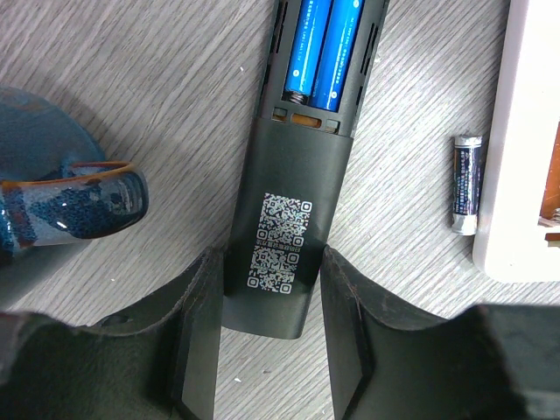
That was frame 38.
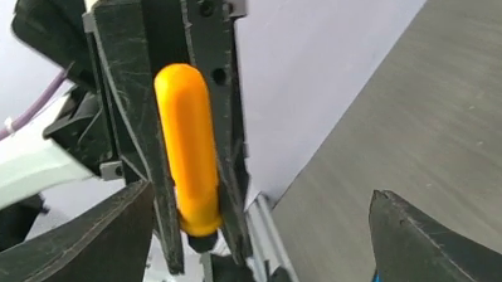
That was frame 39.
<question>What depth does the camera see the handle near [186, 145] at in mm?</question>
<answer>Approx. 168 millimetres.</answer>
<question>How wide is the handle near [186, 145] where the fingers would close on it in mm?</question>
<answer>Approx. 17 millimetres.</answer>
